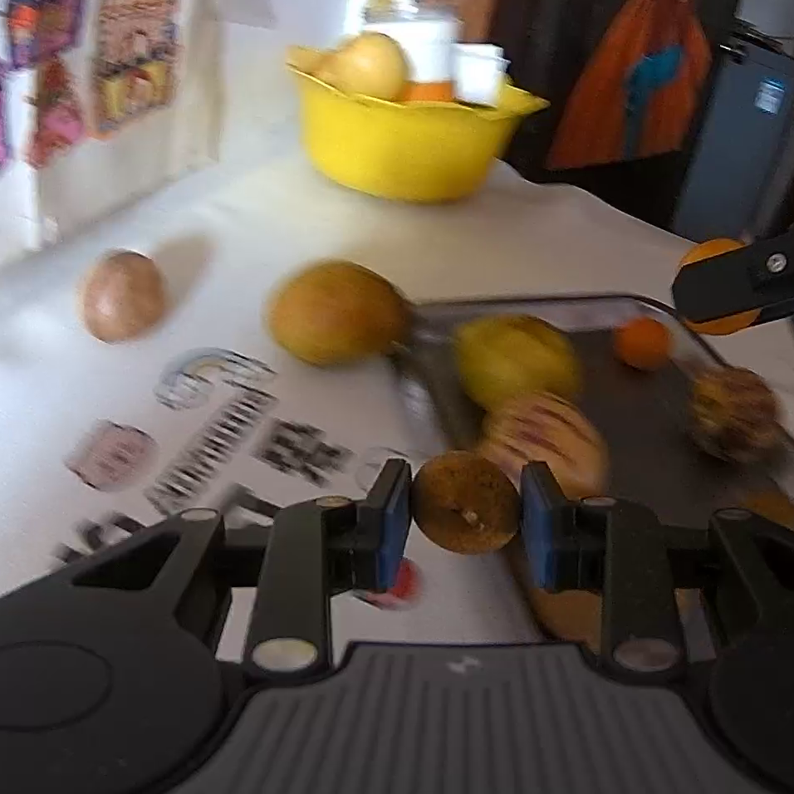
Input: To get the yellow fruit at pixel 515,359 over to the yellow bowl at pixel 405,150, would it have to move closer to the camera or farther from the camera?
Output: farther
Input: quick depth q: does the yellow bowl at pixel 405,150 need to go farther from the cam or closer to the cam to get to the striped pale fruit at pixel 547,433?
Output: closer
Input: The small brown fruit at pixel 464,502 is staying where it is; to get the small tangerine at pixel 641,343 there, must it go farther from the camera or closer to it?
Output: closer
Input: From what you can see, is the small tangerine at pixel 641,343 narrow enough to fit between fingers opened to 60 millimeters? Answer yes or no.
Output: Yes
